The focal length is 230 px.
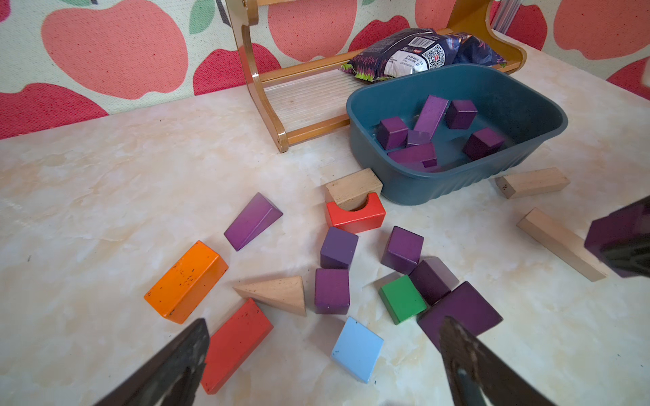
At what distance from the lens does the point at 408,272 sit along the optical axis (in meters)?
0.221

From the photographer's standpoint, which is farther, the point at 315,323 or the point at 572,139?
the point at 572,139

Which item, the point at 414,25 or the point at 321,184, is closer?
the point at 321,184

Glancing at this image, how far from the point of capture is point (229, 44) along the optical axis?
0.424 meters

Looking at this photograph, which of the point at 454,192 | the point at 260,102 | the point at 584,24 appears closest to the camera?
the point at 454,192

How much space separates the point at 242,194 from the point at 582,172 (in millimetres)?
448

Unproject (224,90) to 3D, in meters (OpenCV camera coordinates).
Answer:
(-0.183, -0.192, 0.433)

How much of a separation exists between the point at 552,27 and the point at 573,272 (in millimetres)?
618

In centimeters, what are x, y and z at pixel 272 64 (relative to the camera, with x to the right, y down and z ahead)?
(-9.2, -23.6, 43.0)

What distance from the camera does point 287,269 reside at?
0.765 feet

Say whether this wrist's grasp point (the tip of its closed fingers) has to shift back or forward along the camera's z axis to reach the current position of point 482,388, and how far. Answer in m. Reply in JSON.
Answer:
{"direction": "back", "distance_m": 0.025}

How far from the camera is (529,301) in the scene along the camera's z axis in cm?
21.2

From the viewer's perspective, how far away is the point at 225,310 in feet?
0.691

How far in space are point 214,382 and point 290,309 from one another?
0.071 meters

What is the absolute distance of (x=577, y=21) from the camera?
0.498 meters

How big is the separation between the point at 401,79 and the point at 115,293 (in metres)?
0.402

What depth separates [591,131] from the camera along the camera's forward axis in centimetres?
34.9

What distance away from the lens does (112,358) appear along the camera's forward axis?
19.0 cm

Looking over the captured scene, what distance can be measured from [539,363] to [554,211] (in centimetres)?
16.9

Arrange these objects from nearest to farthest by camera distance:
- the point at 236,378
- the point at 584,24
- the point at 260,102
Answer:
the point at 236,378 → the point at 260,102 → the point at 584,24

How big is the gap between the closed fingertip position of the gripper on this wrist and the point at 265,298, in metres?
0.114

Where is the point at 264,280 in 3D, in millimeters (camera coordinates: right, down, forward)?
(-56, 77, 226)

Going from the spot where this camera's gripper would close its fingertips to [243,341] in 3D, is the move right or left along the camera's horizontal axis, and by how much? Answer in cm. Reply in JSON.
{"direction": "left", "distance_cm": 6.2}

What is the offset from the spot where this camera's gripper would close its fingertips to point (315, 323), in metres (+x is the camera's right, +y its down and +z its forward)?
(-0.005, 0.055, 0.108)

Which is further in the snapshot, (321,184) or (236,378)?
(321,184)

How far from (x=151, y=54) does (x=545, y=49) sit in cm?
86.9

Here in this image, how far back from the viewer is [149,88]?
0.419 m
